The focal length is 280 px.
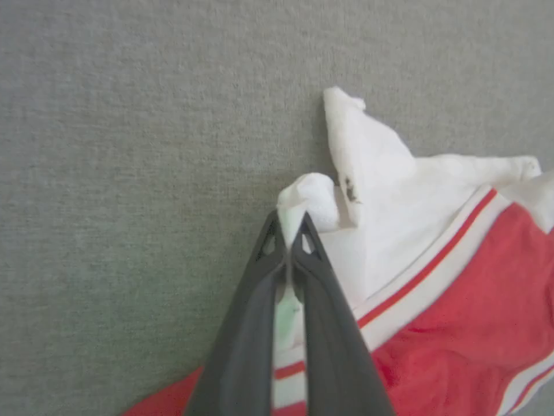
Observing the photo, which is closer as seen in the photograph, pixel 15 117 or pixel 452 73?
pixel 15 117

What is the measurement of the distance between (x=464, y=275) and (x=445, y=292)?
0.016 meters

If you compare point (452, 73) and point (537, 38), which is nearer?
point (452, 73)

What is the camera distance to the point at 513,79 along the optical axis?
170mm

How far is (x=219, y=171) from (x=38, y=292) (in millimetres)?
86

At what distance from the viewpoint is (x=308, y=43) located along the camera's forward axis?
13.5 cm

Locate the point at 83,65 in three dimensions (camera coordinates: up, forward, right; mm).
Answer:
(59, 111, -79)

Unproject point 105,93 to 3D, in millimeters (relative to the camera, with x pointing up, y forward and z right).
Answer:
(47, 113, -71)

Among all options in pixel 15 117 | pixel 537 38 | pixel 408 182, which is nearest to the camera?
pixel 15 117

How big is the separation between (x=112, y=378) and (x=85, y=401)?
0.014 meters

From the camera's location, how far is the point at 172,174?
12.0 cm

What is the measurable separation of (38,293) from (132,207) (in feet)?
0.161

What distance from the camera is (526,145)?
17.1 cm

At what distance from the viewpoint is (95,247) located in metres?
0.113

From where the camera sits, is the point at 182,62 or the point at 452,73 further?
the point at 452,73

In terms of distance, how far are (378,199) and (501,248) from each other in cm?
8.6

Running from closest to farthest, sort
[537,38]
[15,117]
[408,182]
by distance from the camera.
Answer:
[15,117], [408,182], [537,38]

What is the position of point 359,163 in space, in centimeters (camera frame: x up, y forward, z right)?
(2.2, 13.6, 4.1)

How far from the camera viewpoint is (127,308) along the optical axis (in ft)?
0.384

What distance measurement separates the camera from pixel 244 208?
0.416ft

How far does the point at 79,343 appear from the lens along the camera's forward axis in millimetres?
113

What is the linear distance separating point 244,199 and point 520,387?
0.219 m

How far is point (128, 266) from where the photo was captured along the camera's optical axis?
11.6 centimetres
